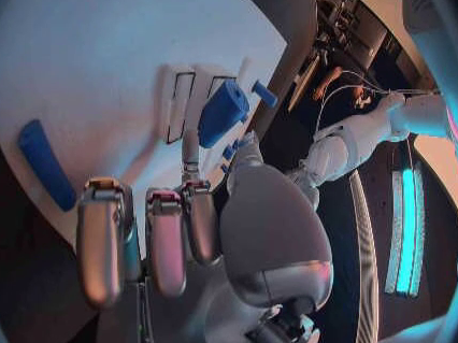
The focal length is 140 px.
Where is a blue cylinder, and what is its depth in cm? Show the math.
Pixel: (228, 104)
Edge pixels: (209, 102), (230, 128)
Span in pixels = √((230 - 209)² + (128 - 102)²) = 33 px
Physical span ≈ 2.8 cm
Depth = focal length · physical span / span in pixels = 140 · 2.8 / 33 = 11.9 cm
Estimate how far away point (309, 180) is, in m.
0.321
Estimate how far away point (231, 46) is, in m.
0.131
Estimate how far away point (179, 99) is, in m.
0.106
